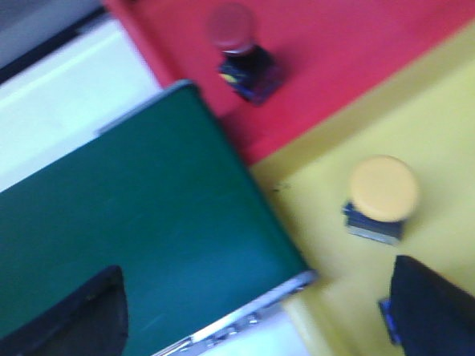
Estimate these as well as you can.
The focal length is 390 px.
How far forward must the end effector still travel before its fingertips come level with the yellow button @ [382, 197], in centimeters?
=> 8.6 centimeters.
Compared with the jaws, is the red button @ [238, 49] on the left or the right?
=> Left.
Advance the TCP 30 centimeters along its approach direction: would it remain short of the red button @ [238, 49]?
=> Nope.
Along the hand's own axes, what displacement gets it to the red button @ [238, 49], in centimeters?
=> 1.2 centimeters left, 6.3 centimeters up, 18.6 centimeters forward.
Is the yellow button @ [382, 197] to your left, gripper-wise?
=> Nope.
